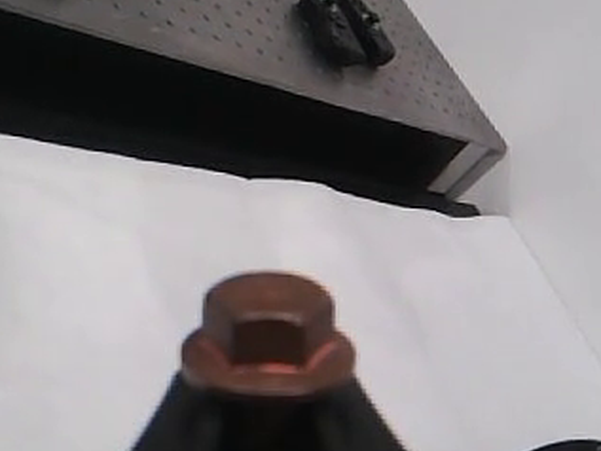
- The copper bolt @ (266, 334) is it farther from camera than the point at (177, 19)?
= No.
